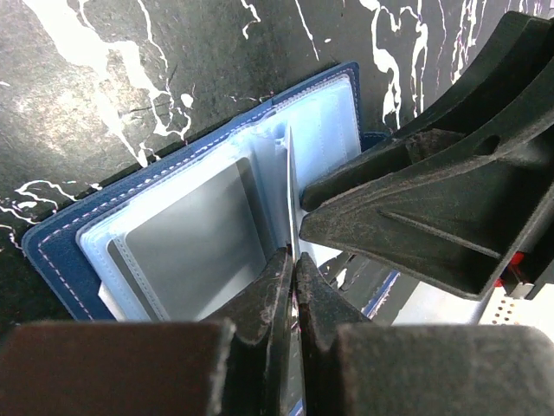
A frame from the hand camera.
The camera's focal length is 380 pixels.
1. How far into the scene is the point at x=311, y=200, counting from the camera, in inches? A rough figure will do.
Somewhere near 7 inches.
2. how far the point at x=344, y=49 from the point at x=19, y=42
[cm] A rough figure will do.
roughly 14 centimetres
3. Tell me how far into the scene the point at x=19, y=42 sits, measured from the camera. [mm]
The camera is 94 millimetres from the point at x=19, y=42.
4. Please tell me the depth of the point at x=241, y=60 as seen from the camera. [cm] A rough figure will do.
Its depth is about 14 centimetres.
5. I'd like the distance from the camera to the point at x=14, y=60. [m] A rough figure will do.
0.09 metres from the camera.
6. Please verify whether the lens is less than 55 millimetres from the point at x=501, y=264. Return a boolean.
false
